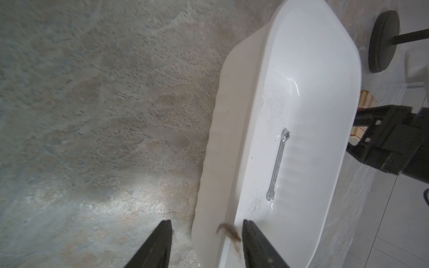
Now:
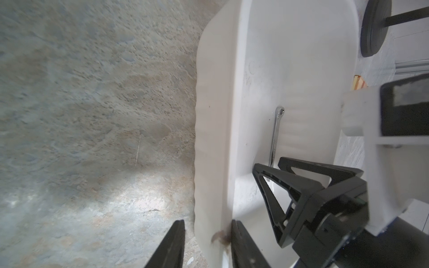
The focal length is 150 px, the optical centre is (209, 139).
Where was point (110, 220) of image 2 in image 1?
[136, 219]
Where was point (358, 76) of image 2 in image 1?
[366, 92]
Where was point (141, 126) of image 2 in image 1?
[166, 137]
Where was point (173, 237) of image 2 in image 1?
on the gripper
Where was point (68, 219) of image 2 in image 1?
[103, 215]
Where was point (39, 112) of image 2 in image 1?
[91, 125]
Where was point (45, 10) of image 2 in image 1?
[102, 47]
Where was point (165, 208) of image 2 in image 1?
[182, 211]
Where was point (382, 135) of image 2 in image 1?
moved
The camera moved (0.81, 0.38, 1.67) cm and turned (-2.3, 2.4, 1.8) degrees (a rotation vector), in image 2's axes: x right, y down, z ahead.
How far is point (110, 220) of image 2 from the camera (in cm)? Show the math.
Same point in image 1: (136, 219)
Lens distortion: small, but non-square pixels can throw off triangulation
Depth ≈ 11.4 cm
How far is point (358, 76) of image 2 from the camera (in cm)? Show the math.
Same point in image 1: (366, 92)
Lens distortion: small
Corrected for the turn = (366, 92) rotated by (2.3, -2.4, -1.8) degrees = (354, 83)
Disparity in y = 83 − 76 = 7 px, too small to triangulate
Depth ≈ 30.9 cm
